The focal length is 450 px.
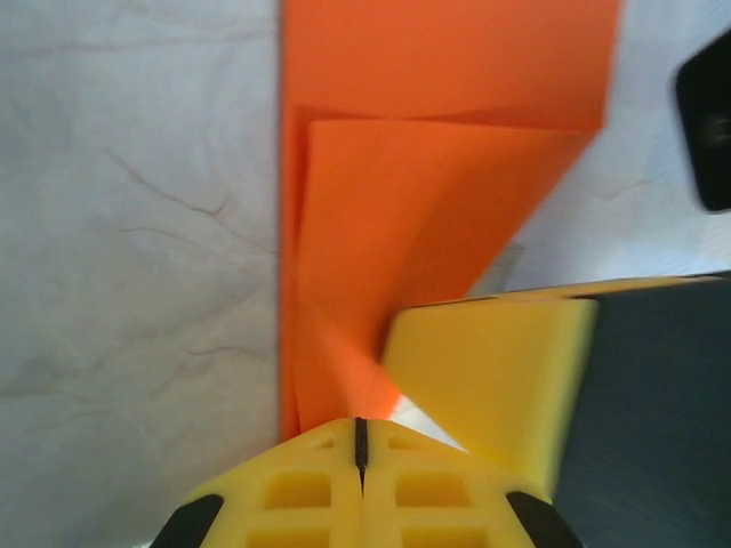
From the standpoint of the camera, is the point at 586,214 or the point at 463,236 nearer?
the point at 463,236

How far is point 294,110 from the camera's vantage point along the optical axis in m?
0.070

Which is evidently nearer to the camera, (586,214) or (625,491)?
(625,491)

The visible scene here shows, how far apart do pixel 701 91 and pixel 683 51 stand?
7.3cm

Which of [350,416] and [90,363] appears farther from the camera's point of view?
[350,416]

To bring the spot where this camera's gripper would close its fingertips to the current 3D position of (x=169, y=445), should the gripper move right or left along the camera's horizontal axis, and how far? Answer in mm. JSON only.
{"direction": "left", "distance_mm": 32}

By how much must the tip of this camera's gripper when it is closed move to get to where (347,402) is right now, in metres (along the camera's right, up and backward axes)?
(-0.003, 0.008, -0.003)

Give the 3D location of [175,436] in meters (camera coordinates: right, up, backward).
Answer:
(-0.030, -0.026, -0.073)

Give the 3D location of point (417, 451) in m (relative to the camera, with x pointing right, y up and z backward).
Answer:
(0.010, -0.030, -0.075)

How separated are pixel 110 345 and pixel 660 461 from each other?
3.22 inches

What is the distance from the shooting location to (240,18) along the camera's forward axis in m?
0.060

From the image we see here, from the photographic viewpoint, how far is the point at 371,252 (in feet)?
0.287

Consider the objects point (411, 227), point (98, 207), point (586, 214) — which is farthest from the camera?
point (586, 214)

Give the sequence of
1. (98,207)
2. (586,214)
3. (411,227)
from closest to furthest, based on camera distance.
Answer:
(98,207) < (411,227) < (586,214)

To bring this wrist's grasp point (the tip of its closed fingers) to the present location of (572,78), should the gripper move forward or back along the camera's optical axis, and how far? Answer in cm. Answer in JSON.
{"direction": "forward", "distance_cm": 2.2}

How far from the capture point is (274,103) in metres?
0.067

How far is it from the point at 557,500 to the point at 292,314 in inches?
2.07

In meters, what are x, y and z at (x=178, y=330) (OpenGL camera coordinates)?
(-0.027, -0.008, -0.068)

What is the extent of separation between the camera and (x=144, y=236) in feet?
0.200

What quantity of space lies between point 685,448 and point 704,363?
1.3 centimetres

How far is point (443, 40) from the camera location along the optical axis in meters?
0.085

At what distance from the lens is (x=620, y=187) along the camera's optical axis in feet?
0.536

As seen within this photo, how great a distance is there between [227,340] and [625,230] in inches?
6.68

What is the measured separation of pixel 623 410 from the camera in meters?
0.068

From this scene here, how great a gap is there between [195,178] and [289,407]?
47 mm

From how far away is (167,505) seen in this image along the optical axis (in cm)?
7.6

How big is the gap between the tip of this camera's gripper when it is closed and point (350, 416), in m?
0.007
